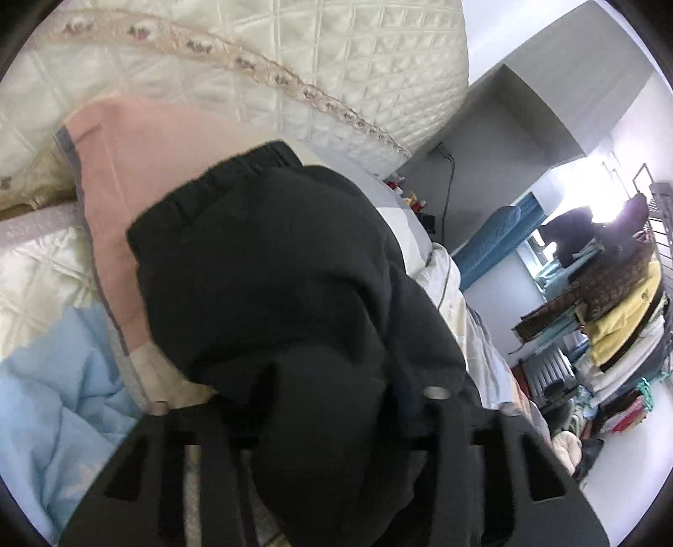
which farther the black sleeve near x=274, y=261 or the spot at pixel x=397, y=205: The spot at pixel x=397, y=205.
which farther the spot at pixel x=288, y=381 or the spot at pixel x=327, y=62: The spot at pixel x=327, y=62.
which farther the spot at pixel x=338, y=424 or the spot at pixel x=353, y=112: The spot at pixel x=353, y=112.
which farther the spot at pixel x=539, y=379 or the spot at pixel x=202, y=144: The spot at pixel x=539, y=379.
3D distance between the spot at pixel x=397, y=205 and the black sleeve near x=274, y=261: 34.7 cm.
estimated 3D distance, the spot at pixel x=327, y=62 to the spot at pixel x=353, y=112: 13.4 cm.
